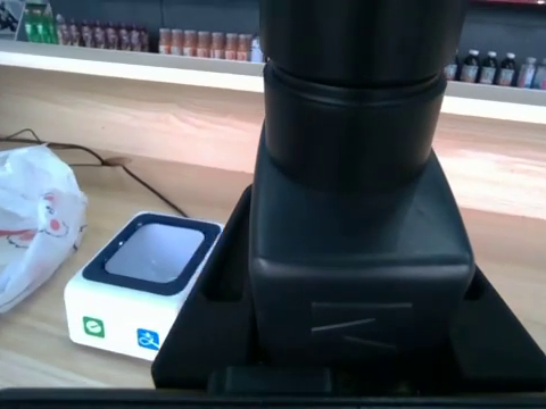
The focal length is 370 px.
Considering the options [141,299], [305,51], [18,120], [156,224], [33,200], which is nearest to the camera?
[305,51]

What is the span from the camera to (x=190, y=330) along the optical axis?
2.91 inches

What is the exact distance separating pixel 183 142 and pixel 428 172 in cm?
60.1

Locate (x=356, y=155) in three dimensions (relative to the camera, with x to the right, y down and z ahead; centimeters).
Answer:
(1.5, -0.9, 6.7)

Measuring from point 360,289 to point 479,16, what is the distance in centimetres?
193.9

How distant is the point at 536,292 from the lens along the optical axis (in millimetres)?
367

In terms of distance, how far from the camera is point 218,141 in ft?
2.03

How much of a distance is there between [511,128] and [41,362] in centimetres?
56.3

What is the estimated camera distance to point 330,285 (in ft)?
0.20

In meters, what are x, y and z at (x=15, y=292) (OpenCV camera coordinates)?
(-0.217, 0.075, 0.330)

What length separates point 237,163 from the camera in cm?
62.5

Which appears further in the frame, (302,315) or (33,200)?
(33,200)

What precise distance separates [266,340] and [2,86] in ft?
2.63

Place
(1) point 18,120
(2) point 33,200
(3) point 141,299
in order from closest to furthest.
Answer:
(3) point 141,299 < (2) point 33,200 < (1) point 18,120

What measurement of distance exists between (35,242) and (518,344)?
1.293 feet

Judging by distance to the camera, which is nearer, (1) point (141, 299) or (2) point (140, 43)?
(1) point (141, 299)

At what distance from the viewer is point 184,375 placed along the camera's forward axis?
0.217 feet

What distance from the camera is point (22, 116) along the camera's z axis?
0.70 meters

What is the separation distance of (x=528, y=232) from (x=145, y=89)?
0.60 meters

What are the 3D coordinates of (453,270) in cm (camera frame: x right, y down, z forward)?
(3.0, 1.1, 6.0)

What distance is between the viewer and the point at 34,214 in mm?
460

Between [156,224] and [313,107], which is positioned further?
[156,224]

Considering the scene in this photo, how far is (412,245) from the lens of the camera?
2.47 inches
